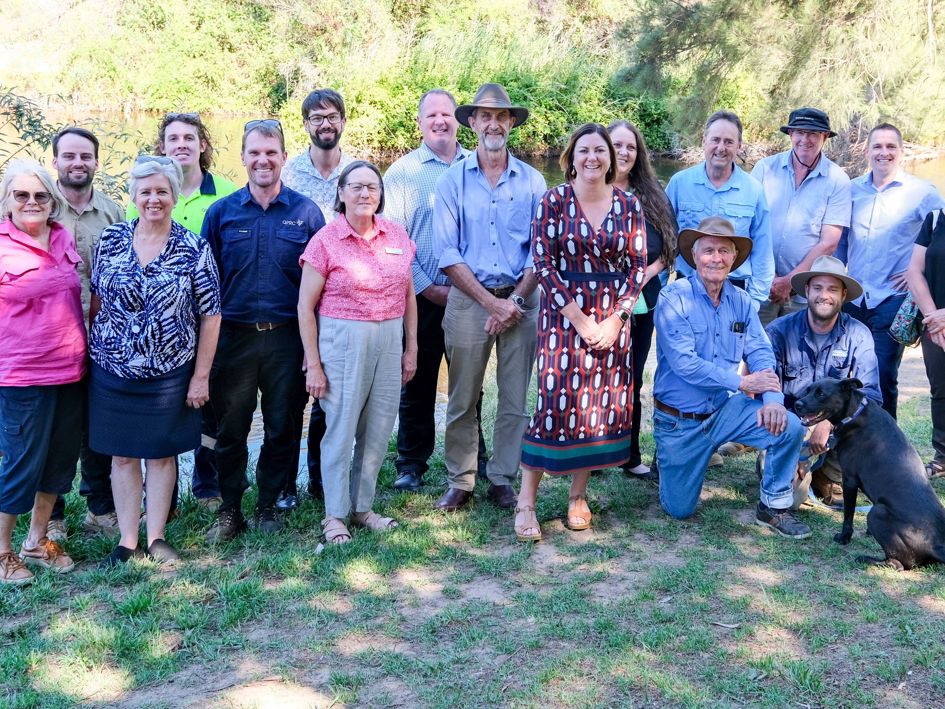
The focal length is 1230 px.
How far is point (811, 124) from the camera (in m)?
6.08
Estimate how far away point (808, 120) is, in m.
6.08
